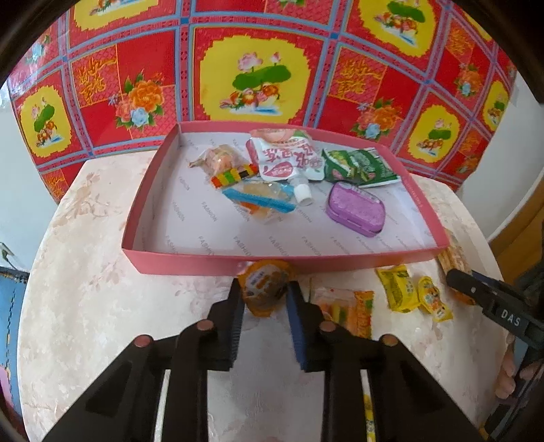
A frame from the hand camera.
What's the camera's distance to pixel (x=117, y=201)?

about 16.3 centimetres

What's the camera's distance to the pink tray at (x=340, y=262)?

about 13.3 centimetres

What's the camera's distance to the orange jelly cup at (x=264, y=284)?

about 10.9 centimetres

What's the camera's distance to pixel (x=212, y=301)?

about 12.7 centimetres

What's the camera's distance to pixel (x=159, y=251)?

about 14.0 centimetres

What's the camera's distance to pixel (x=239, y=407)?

about 8.8 centimetres

